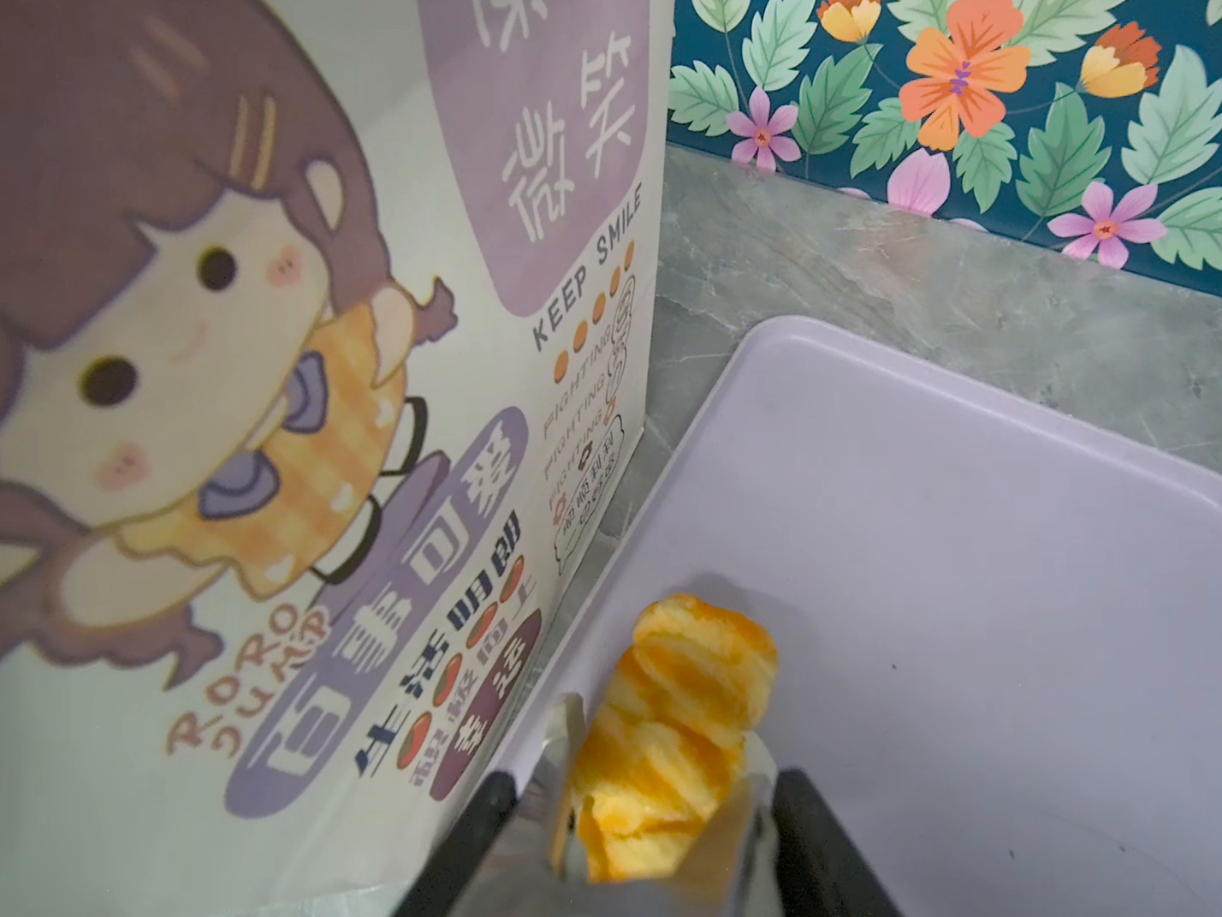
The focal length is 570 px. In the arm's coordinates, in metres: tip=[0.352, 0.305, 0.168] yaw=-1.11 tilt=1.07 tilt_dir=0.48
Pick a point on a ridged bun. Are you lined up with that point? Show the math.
Ridged bun: pixel (680, 686)
Going straight down, the gripper lands at: (647, 859)
Offset right in the picture ≈ 0.013 m
Offset up in the picture ≈ 0.044 m
Picture right, in the arm's axes = (cos(yaw), sin(yaw)) = (cos(-1.11), sin(-1.11)) = (0.445, -0.896)
Picture up, in the arm's axes = (-sin(yaw), cos(yaw)) = (0.896, 0.445)
Move = offset right × picture right + offset up × picture up = 0.013 × (0.445, -0.896) + 0.044 × (0.896, 0.445) = (0.045, 0.008) m
Target = tip + move = (0.352, 0.305) + (0.045, 0.008) = (0.397, 0.313) m
Length of the move = √(0.045² + 0.008²) = 0.046 m
Lined up (within 0.02 m)? 0.046 ≥ 0.02, so no
